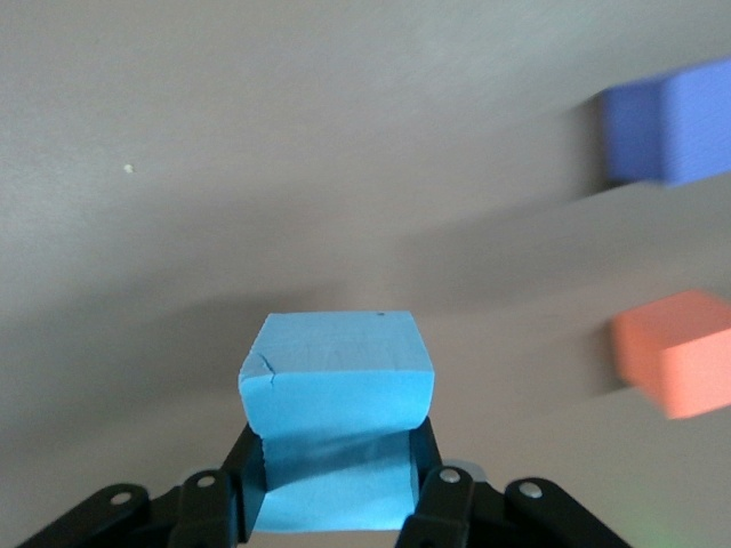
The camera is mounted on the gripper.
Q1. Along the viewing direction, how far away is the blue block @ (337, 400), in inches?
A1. 5.5 inches

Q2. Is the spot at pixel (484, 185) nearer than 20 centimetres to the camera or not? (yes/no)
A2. no

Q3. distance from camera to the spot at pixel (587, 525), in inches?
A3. 3.7 inches

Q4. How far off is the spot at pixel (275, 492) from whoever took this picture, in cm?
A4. 14.6 centimetres

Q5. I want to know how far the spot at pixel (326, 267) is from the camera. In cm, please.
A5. 30.8 centimetres

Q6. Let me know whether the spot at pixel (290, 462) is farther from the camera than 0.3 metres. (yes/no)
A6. no

